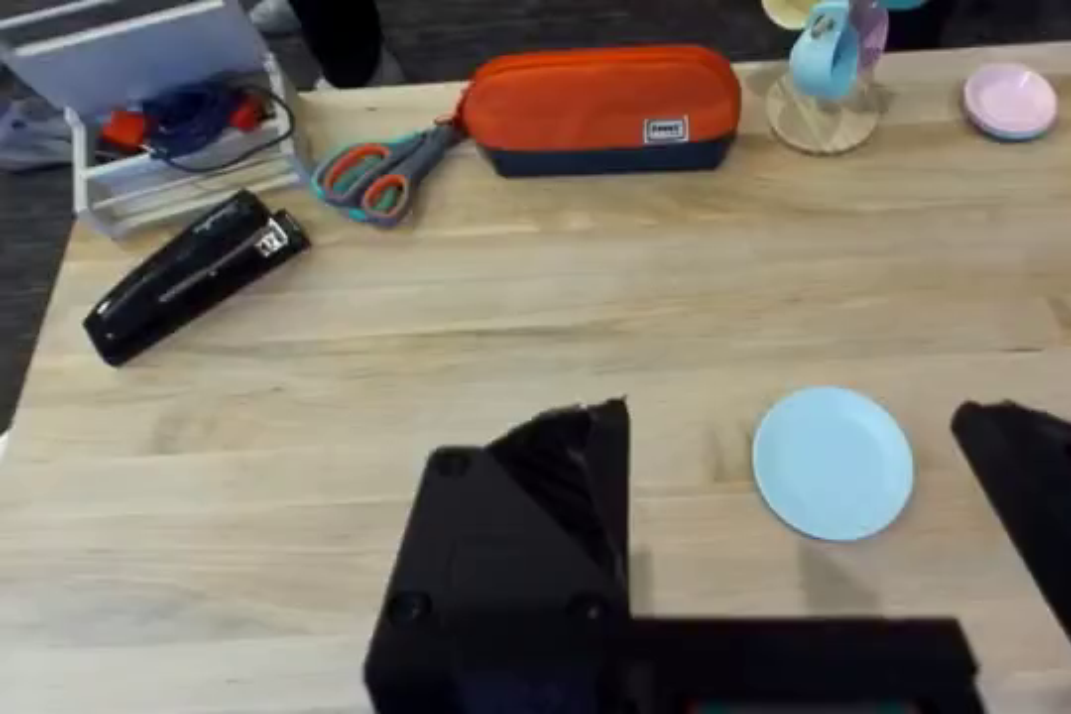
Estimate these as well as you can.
1. Looking at the picture, what's the actual width of the blue plate (centimeters)?
11.7
2. Does the black stapler measure wider than 14cm across? Return a boolean.
False
3. i need the depth for the cup stand
[centimeters]
64.6
4. distance from the orange pouch at column 601, row 106 to the blue plate at column 833, row 461 (centimeters)?
33.6
5. Please compute the straight-line distance between the cup stand at column 824, row 129 and the black stapler at column 195, row 276. [centimeters]
54.8
